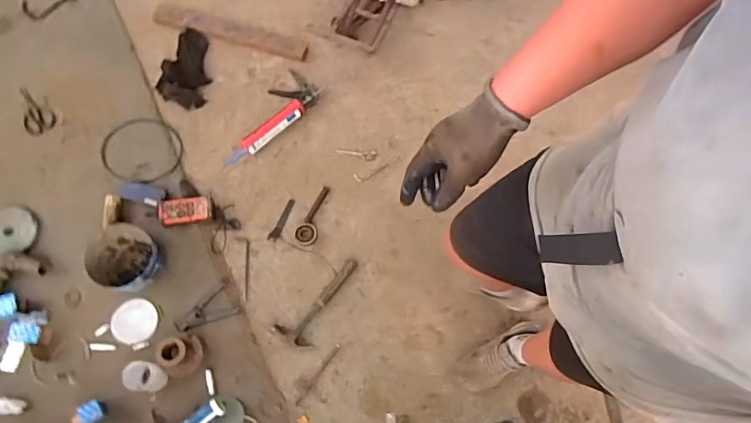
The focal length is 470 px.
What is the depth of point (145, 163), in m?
1.559
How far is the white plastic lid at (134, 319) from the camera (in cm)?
135.8
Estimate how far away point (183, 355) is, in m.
1.243
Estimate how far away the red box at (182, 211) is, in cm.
146.4
